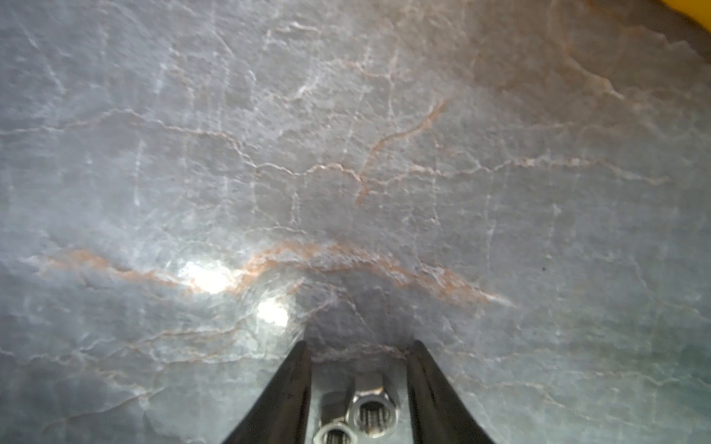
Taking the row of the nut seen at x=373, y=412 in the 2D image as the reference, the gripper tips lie above it.
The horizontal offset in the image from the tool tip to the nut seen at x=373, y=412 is 6mm right.
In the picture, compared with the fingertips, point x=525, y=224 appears higher.
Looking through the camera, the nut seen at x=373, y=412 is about 93mm away.
